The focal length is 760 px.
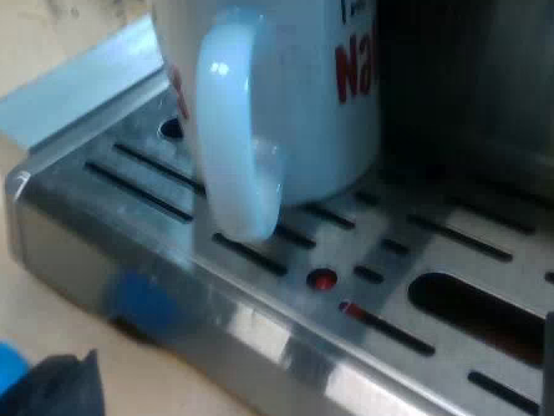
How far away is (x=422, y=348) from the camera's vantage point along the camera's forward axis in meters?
0.233

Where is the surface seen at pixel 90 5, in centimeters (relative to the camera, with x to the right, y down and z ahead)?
(-10.8, -11.7, 45.0)

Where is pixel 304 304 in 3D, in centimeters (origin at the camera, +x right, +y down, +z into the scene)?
(0.9, 3.2, 25.2)

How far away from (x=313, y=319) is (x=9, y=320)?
0.540 ft

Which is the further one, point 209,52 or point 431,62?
point 431,62

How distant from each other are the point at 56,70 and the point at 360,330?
244 millimetres

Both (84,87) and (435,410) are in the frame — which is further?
(84,87)

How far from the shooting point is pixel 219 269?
0.888 ft

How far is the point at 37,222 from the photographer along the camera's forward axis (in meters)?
0.321

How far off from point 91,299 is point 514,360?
0.176m

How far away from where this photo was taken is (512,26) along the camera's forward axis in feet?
0.854

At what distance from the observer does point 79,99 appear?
38.0cm

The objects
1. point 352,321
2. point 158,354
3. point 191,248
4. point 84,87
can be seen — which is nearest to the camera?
point 352,321

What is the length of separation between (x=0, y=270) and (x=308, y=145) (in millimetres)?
182

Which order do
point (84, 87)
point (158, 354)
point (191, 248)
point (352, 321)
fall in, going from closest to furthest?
point (352, 321) < point (191, 248) < point (158, 354) < point (84, 87)

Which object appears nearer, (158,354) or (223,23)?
(223,23)

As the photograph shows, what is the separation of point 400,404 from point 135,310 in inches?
4.75

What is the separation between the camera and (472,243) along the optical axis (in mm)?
263

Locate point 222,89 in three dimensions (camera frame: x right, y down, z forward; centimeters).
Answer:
(-1.5, -3.4, 21.6)

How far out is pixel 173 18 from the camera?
246 millimetres

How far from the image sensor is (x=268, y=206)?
249 mm

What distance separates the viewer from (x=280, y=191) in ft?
0.896

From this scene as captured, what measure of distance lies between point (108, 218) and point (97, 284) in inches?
1.09
